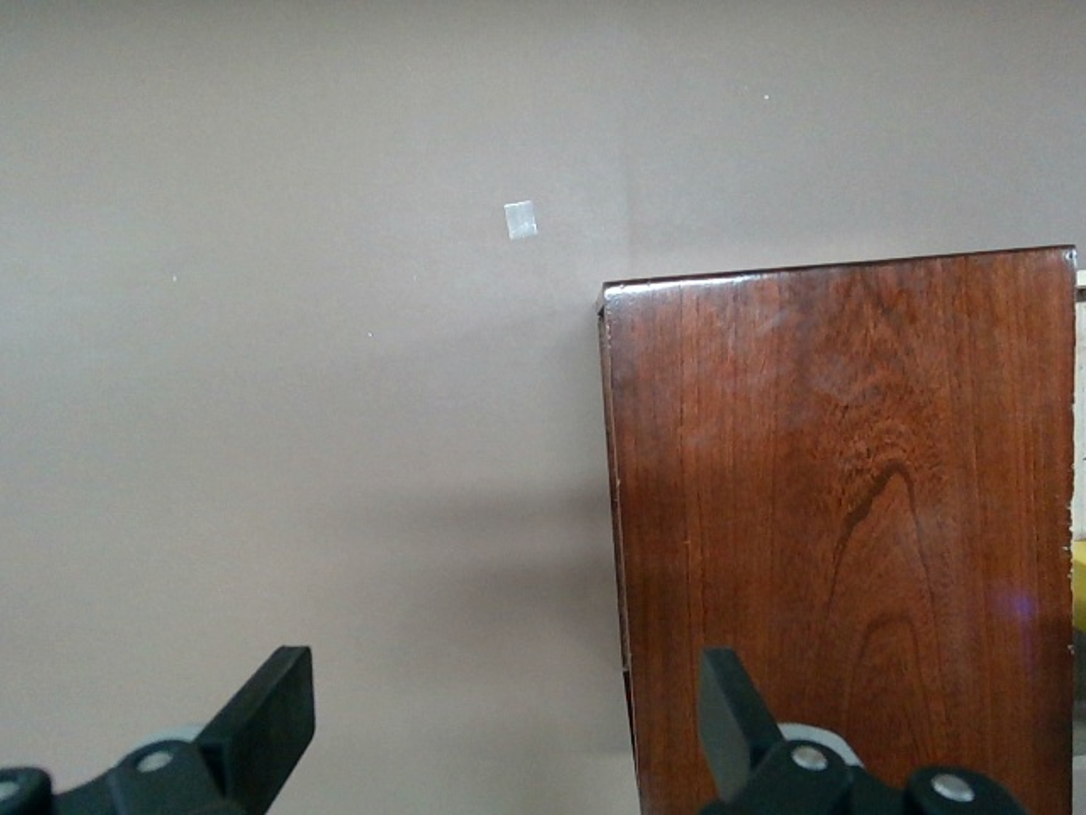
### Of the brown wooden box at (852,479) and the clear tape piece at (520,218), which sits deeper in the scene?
clear tape piece

